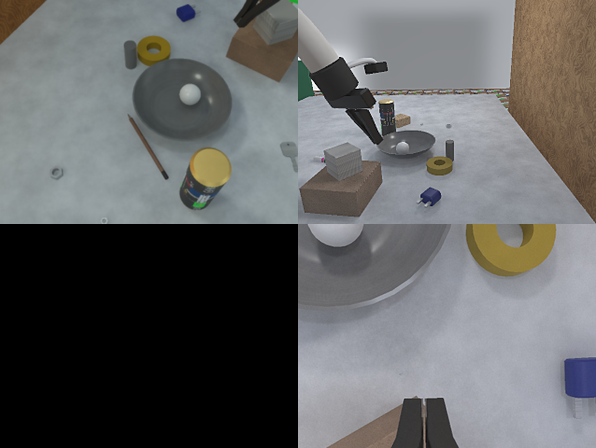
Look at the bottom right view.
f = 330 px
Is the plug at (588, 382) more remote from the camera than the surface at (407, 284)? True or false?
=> True.
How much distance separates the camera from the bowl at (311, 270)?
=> About 24.0 cm.
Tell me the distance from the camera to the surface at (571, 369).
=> About 28.1 cm.
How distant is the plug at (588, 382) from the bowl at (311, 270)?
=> About 23.7 cm.
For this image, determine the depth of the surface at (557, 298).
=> About 29.7 cm.
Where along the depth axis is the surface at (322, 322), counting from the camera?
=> About 25.1 cm.
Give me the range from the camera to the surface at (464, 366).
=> About 27.7 cm.
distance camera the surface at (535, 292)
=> About 29.2 cm.
